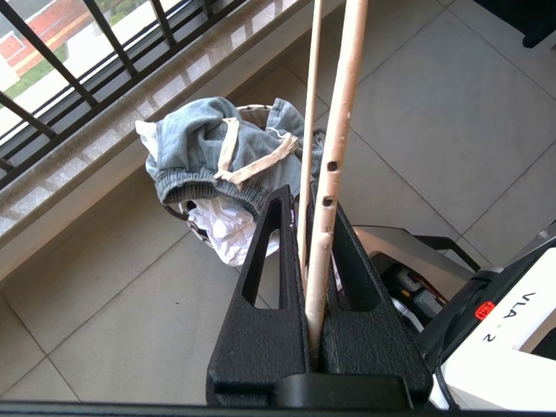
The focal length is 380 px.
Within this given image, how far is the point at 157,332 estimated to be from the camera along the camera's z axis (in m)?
1.16

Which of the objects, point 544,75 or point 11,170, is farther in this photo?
point 544,75

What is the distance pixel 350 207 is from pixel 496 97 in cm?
65.6

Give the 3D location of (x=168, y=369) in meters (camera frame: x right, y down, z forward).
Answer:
(-0.336, 0.495, 1.138)

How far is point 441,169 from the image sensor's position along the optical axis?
127.8 centimetres

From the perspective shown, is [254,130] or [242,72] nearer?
[254,130]

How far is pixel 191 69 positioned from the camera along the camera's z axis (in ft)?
3.40

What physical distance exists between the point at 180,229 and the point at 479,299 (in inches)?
38.03

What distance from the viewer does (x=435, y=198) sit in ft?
4.12

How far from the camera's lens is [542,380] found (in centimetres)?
25.9

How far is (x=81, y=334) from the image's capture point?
3.762ft

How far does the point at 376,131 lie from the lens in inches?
51.30

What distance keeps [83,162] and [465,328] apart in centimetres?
95.1

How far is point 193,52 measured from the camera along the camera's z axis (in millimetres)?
1042

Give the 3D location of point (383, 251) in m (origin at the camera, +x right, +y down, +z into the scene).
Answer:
(0.267, 0.108, 0.963)

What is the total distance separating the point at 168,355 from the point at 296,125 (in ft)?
2.60

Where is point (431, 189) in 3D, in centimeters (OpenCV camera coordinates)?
(50.6, -6.2, 126.3)

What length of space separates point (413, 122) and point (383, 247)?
0.56 m

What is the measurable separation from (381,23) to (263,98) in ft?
1.73

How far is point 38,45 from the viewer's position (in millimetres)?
718
